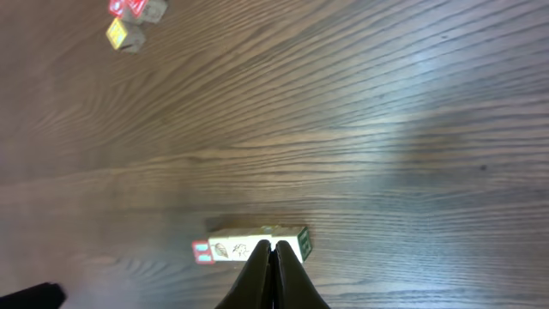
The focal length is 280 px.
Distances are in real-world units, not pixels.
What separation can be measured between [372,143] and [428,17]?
113 millimetres

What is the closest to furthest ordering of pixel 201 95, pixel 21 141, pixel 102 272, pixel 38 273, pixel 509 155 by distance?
pixel 509 155, pixel 201 95, pixel 102 272, pixel 21 141, pixel 38 273

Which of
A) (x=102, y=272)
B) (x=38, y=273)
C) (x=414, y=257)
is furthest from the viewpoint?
(x=38, y=273)

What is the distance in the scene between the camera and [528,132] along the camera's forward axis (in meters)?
0.209

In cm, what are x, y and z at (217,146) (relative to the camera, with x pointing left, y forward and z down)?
(6.8, 34.9, -0.9)

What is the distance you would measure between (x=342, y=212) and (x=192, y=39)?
0.880 ft

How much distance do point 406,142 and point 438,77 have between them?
60 millimetres

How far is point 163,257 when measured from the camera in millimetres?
437

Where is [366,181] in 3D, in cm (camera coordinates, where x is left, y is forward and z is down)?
(-9.2, 27.1, 2.7)

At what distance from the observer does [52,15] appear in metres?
0.469

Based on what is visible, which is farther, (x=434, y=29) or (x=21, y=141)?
(x=21, y=141)

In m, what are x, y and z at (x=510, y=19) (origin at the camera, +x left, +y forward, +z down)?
(-0.176, 0.203, -0.099)

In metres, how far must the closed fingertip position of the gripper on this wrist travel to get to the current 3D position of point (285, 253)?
0.016

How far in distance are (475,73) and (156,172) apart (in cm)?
39.5

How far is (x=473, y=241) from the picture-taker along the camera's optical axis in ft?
0.778

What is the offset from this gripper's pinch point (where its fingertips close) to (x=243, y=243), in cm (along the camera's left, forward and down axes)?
(3.3, 22.2, 6.8)

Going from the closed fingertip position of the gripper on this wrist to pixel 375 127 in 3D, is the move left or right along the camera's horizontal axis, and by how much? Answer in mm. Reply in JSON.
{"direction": "right", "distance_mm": 97}

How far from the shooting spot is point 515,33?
0.203 meters

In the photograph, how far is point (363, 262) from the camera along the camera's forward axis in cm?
28.6

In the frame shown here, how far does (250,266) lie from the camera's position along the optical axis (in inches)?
2.87

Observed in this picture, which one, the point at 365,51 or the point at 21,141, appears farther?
the point at 21,141

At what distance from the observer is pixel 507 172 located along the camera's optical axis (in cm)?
21.9

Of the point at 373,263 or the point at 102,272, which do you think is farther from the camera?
the point at 102,272

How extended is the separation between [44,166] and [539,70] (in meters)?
0.767

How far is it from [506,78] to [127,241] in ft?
1.788

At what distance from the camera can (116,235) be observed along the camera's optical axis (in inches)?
19.22

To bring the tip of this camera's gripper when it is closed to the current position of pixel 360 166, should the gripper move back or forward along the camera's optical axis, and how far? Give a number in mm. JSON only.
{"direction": "forward", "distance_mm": 176}
